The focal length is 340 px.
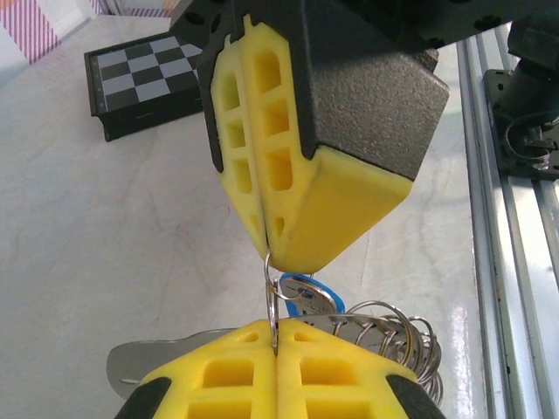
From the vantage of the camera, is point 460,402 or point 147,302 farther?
point 147,302

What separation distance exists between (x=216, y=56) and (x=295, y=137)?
0.138 feet

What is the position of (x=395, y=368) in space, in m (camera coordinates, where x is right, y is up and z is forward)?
(0.023, -0.031, 0.066)

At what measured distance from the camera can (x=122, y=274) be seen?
1.044 ft

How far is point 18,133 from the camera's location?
1.554 feet

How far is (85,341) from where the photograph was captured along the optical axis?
0.920 feet

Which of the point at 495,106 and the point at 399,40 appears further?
the point at 495,106

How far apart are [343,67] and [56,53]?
735mm

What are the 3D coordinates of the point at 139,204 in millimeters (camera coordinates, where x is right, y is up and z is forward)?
(-147, 6, 372)

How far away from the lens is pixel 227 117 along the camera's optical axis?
10.0cm

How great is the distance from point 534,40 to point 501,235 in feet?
0.614

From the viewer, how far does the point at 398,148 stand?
0.274 feet

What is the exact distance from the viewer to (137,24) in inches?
26.61

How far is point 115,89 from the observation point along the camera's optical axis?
17.74 inches

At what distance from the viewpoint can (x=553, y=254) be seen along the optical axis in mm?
298

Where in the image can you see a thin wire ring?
[272,292]

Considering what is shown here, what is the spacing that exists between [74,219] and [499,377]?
1.343ft

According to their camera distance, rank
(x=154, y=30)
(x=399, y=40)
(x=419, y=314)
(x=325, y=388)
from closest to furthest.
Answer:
(x=325, y=388)
(x=399, y=40)
(x=419, y=314)
(x=154, y=30)
